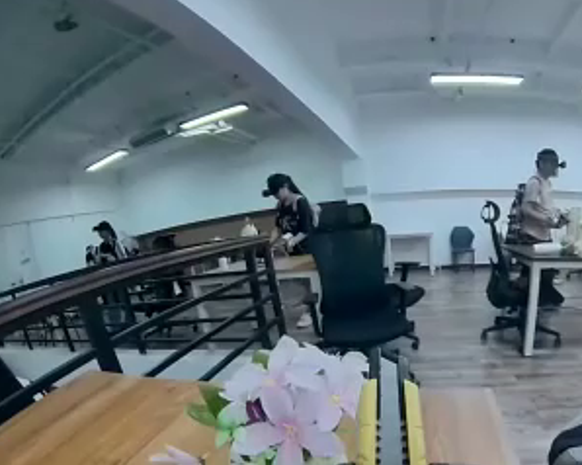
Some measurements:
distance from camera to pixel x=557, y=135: 380.1 centimeters
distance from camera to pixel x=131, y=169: 643.1 centimeters
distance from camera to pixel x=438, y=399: 37.2 centimeters
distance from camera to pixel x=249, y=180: 568.7 centimeters
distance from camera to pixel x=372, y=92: 484.6 centimeters
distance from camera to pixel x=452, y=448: 26.0 centimeters
